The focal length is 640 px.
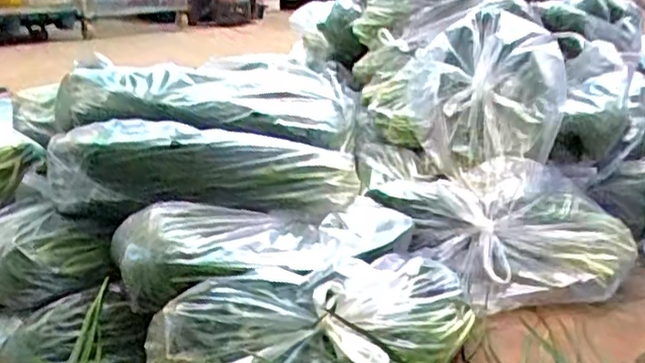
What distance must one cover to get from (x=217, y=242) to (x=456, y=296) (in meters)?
0.349

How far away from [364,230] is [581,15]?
2.840 feet

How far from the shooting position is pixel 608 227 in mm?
1083

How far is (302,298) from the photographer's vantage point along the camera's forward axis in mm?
777

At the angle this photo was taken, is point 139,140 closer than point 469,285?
Yes

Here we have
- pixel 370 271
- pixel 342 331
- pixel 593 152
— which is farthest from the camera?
pixel 593 152

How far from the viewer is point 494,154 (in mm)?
1139

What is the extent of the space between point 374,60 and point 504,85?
347 mm

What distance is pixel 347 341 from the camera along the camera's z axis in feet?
2.472

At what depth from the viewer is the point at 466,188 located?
1.107m

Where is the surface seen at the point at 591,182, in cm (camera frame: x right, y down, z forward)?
(48.1, 0.2, 114.5)

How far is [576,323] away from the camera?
96.8cm

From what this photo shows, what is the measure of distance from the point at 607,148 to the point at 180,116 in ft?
2.577

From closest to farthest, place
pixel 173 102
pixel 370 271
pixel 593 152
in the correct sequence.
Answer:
1. pixel 370 271
2. pixel 173 102
3. pixel 593 152

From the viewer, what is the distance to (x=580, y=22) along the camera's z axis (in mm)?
1413

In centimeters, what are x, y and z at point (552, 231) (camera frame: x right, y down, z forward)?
(38.4, 8.3, 106.8)

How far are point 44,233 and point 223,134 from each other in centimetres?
27.0

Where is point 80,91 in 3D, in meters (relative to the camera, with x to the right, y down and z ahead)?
(-0.351, -0.131, 0.931)

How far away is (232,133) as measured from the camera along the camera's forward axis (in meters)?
0.909

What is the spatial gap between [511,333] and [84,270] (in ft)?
2.027

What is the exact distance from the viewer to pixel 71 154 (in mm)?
861

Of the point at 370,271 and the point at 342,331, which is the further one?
the point at 370,271

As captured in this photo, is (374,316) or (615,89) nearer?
(374,316)
